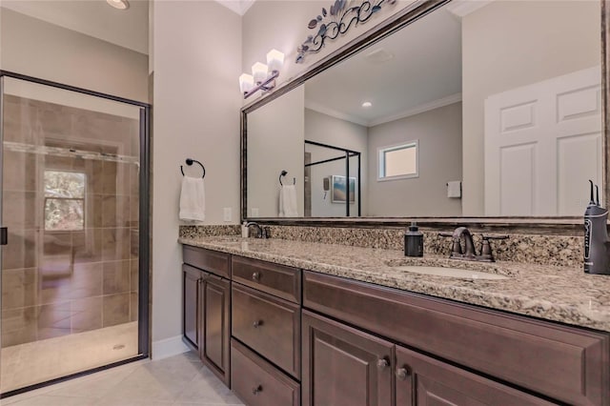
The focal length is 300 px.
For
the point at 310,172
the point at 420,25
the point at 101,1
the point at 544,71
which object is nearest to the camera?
the point at 544,71

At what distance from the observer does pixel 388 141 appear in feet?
5.26

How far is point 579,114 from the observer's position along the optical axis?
1031 mm

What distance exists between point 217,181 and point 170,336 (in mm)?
1222

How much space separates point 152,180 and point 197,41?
1.19 m

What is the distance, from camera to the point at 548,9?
110 centimetres

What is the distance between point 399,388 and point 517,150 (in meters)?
0.96

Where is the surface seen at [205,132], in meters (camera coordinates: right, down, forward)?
(-0.81, -0.57, 2.46)

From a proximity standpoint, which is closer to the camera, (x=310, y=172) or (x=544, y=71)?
(x=544, y=71)

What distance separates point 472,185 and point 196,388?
6.12ft

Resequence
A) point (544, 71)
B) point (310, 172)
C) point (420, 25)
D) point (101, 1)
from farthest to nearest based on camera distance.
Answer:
1. point (101, 1)
2. point (310, 172)
3. point (420, 25)
4. point (544, 71)

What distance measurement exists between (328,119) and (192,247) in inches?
50.2

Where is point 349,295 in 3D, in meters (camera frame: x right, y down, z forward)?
(0.15, 0.31, 1.00)

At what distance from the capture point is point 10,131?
7.88 feet

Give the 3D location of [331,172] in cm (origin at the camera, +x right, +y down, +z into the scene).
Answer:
(16, -19, 190)

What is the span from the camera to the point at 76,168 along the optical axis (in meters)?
2.75

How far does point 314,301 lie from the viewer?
3.73ft

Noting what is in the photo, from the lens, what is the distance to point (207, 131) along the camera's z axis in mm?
2473

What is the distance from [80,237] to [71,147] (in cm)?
82

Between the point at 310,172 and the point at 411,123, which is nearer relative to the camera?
the point at 411,123

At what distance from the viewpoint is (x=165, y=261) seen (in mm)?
2217

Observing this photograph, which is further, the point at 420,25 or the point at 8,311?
the point at 8,311

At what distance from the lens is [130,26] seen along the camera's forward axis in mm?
2734
